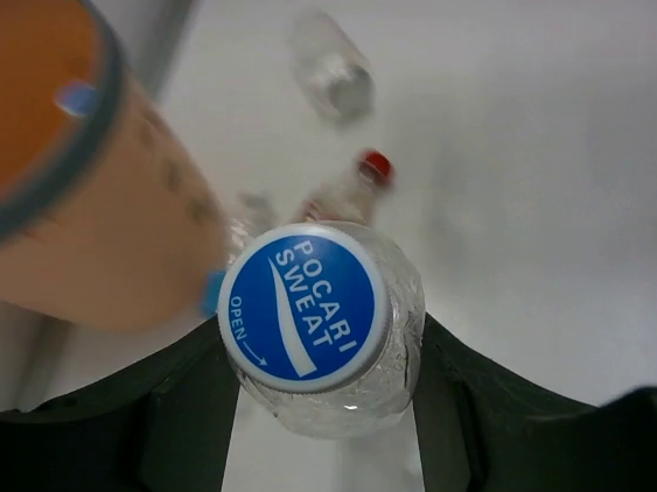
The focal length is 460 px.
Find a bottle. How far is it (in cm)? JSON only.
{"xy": [332, 71], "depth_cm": 50.2}
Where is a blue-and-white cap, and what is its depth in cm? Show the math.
Pixel: (306, 313)
Endpoints: (222, 336), (383, 282)
Size in pixels = sqrt((383 - 222)^2 + (336 - 282)^2) = 170 px
True size: about 4.0 cm
Depth = focal length * true size / size in pixels = 460 * 4.0 / 170 = 10.8 cm
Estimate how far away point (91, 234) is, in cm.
33.8
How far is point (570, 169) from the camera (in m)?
0.474
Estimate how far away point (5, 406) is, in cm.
49.9
